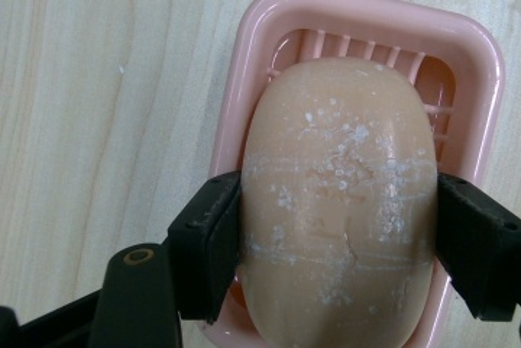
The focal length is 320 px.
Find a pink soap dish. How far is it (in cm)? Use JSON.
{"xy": [427, 41], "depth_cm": 10.5}
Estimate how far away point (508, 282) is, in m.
0.069
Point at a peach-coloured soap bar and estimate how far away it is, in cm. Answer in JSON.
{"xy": [339, 202], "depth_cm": 7.1}
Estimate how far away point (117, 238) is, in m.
0.133
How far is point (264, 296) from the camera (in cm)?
7.6
